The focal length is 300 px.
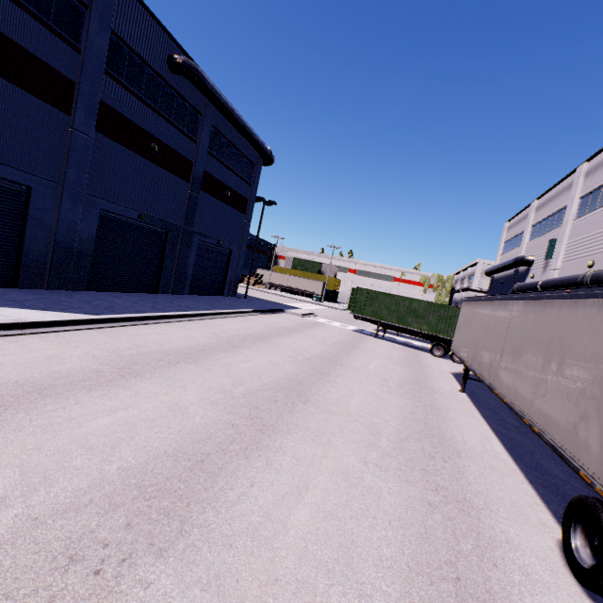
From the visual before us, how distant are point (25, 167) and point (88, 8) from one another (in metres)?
7.66

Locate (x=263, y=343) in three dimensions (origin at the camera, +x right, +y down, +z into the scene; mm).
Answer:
(-1739, 1911, 13742)

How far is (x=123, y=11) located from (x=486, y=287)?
71.7 meters

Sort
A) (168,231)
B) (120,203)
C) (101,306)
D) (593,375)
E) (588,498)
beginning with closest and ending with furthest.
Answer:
(588,498) → (593,375) → (101,306) → (120,203) → (168,231)

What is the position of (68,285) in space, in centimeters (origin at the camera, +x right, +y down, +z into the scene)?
(-1149, -77, 1485)

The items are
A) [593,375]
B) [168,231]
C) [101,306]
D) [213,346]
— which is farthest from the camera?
[168,231]

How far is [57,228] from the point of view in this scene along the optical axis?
13.8 meters

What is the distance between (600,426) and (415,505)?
2858 millimetres

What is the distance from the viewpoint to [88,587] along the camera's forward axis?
2.74 m

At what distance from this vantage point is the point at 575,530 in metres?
4.25

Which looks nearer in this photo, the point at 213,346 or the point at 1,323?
the point at 1,323

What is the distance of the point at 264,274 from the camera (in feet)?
214

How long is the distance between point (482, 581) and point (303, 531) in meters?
2.24

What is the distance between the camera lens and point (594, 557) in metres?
4.00

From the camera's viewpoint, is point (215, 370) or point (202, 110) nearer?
point (215, 370)

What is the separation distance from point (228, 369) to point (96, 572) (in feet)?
21.0

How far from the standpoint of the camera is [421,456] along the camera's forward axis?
254 inches

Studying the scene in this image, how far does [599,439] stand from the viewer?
4129 mm

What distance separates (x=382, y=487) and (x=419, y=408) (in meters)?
4.98

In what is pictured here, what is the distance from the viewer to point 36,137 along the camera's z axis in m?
12.6

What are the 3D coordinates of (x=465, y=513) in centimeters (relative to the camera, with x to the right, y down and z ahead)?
(268, 344, 491)

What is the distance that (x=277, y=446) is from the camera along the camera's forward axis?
5.67m

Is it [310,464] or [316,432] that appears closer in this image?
[310,464]
